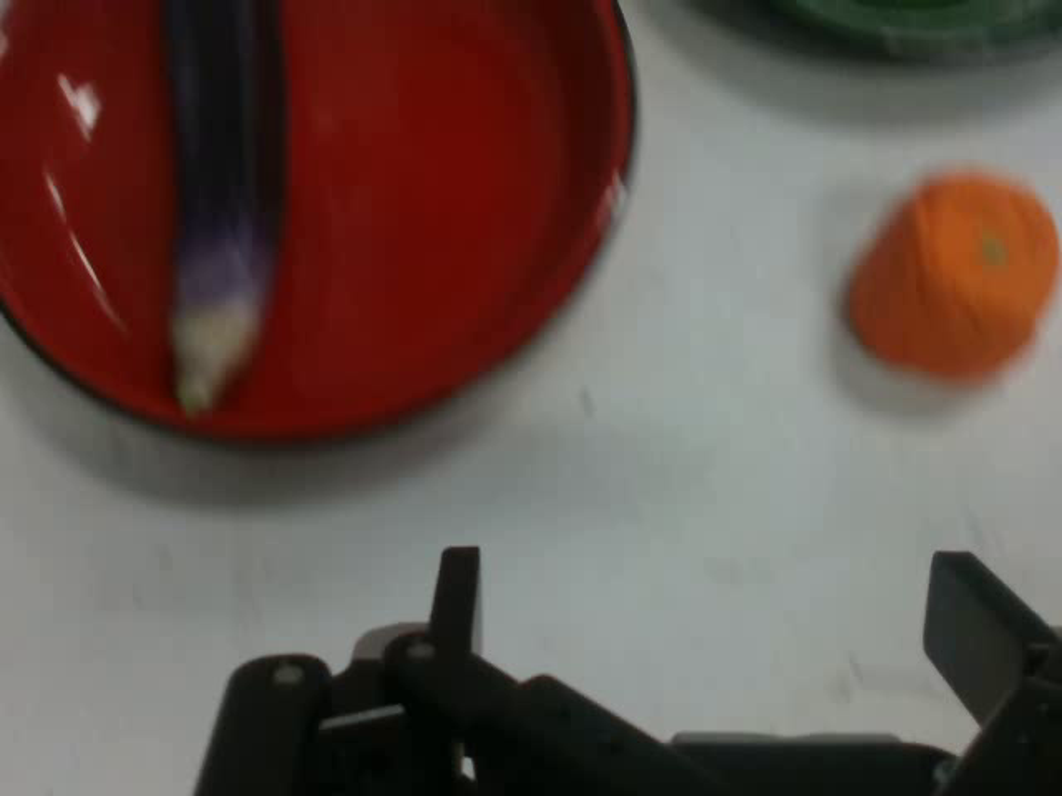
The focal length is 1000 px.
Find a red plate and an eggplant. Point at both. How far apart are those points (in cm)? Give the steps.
Red plate: at (462, 131), depth: about 38.6 cm
Eggplant: at (223, 42), depth: about 36.7 cm
Offset in the image plane: about 8.9 cm
Depth offset = 38.6 - 36.7 = 1.9 cm
Total distance = sqrt(offset in the image plane^2 + depth offset^2) = sqrt(8.9^2 + 1.9^2) = 9.1 cm
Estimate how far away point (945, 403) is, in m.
0.351
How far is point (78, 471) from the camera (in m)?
0.356
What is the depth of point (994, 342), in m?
0.326
